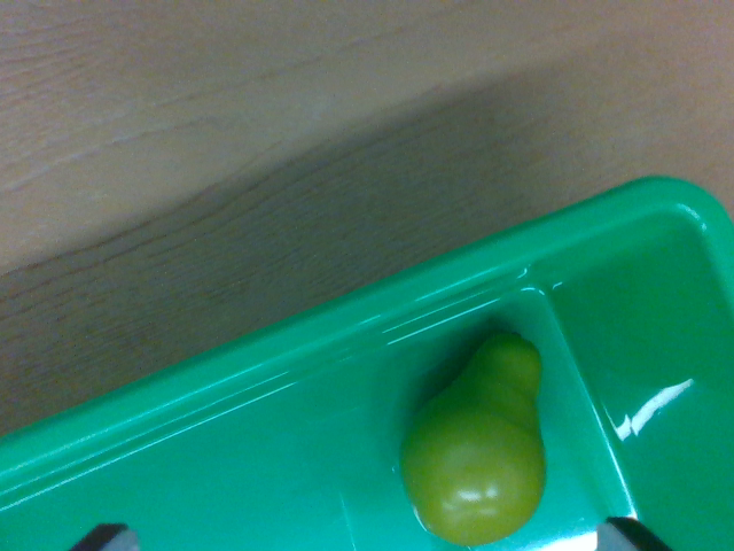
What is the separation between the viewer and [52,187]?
0.341 metres

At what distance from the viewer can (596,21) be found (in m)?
0.357

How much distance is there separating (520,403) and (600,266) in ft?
0.225

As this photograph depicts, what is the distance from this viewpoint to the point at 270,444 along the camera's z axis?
34.6 centimetres

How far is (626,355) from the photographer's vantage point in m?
0.309

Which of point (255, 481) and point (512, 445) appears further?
point (255, 481)

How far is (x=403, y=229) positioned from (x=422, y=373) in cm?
7.3

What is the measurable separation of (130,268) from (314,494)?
144mm

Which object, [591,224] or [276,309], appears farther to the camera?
[276,309]

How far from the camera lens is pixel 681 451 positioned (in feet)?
0.983

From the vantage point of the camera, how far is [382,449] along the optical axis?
35.0 centimetres

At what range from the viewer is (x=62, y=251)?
34.2 centimetres

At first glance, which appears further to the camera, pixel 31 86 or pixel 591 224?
pixel 31 86

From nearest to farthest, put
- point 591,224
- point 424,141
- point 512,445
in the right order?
point 591,224
point 512,445
point 424,141

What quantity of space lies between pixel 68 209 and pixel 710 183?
0.322 metres

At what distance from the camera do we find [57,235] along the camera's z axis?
1.121ft

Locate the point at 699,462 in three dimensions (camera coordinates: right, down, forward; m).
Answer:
(0.134, 0.073, 0.290)

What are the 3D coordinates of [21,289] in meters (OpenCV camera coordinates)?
(-0.169, 0.003, 0.341)

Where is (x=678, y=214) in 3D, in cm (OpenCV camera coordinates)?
(9.9, -2.2, 22.9)

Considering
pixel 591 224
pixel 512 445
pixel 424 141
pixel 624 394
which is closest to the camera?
pixel 591 224

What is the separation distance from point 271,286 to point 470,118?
131 mm

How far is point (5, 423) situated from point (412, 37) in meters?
0.273

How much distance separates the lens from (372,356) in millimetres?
349
